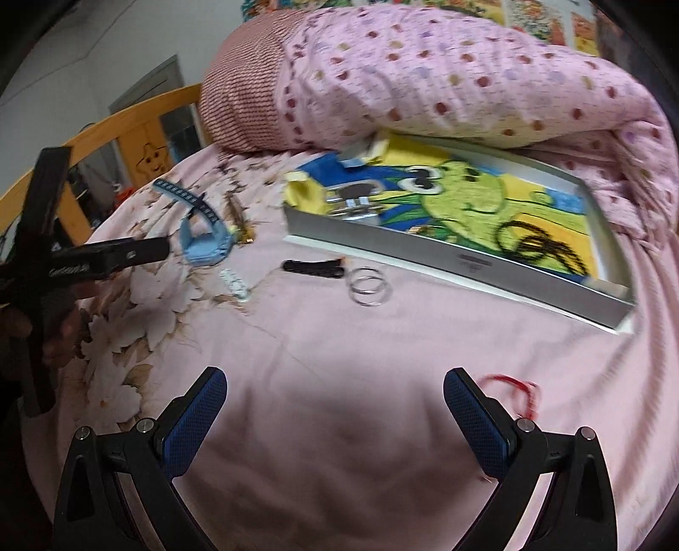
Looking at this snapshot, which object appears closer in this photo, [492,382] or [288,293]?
[492,382]

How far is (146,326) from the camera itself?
7.66 inches

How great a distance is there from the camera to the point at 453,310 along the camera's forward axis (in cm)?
17.2

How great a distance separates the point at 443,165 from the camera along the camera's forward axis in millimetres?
318

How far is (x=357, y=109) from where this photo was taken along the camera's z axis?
29.6 cm

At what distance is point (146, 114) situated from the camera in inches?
13.54

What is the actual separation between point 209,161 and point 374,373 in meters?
0.55

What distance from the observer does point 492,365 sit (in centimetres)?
13.9

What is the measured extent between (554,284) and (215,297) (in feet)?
0.89

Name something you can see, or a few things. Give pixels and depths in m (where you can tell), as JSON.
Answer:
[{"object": "folded pink dotted quilt", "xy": [446, 79]}, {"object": "watch", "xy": [203, 239], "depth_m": 0.252}]

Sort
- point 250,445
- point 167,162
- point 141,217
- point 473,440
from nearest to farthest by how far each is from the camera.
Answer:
point 473,440 < point 250,445 < point 141,217 < point 167,162

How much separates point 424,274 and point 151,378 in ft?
0.76

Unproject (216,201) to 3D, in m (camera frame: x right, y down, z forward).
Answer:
(-0.176, -0.139, 0.340)

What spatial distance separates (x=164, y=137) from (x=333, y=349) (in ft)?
2.01

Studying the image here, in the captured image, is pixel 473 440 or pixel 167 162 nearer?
pixel 473 440

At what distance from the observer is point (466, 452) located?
107 mm

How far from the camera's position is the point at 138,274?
0.767 feet

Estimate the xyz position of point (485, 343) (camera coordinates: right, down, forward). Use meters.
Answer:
(0.099, 0.032, 0.149)
